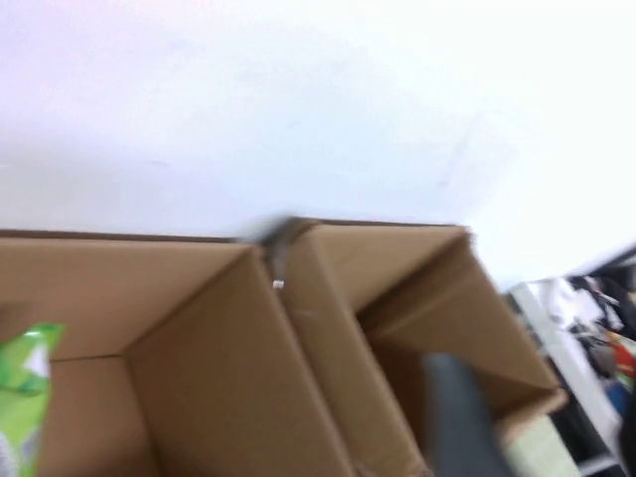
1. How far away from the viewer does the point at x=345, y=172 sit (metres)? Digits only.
0.362
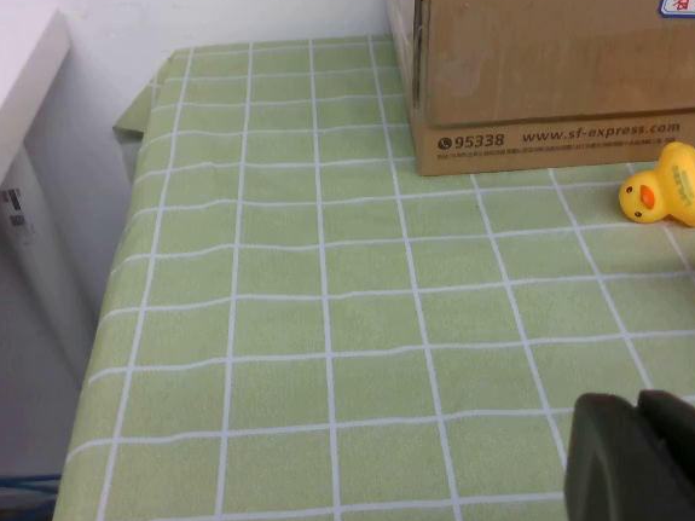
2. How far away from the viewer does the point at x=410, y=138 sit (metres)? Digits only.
0.506
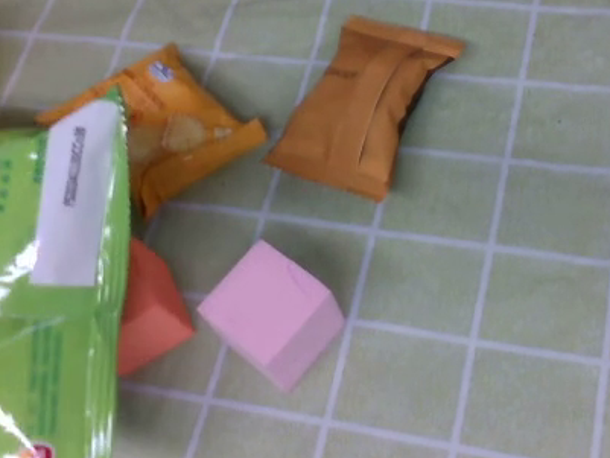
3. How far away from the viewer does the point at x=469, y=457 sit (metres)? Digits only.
0.335
